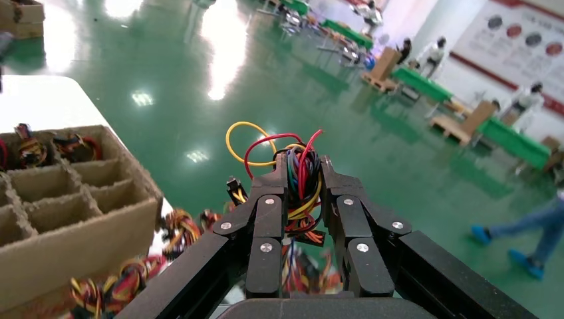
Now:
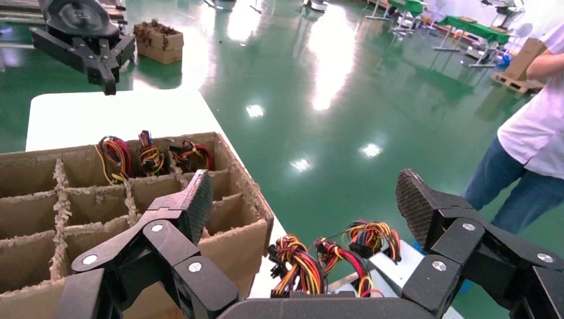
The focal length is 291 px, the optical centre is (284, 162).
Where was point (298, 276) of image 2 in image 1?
[183, 237]
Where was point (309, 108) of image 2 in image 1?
[202, 99]
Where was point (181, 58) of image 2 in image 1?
[42, 34]
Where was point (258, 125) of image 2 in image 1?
[146, 115]
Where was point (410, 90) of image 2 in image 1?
[296, 84]
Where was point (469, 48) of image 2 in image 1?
[345, 49]
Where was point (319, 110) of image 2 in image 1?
[212, 102]
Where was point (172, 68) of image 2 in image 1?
[30, 45]
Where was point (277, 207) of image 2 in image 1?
[170, 196]
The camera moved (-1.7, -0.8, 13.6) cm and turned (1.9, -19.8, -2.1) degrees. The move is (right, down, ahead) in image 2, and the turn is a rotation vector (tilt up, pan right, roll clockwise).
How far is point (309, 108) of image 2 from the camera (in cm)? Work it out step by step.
In image 1: (202, 99)
Lens distortion: small
Without the rotation = (202, 99) rotated by (-1.9, 19.8, 2.1) degrees = (307, 110)
Parallax in x = 307 - 309 = -2 px, too small to triangulate
Estimated depth ≈ 305.3 cm
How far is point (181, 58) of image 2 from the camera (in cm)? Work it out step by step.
In image 1: (42, 34)
Lens distortion: small
Without the rotation = (42, 34) rotated by (-1.9, 19.8, 2.1) degrees = (184, 62)
Parallax in y = 62 - 58 = 4 px, too small to triangulate
Estimated depth ≈ 321.1 cm
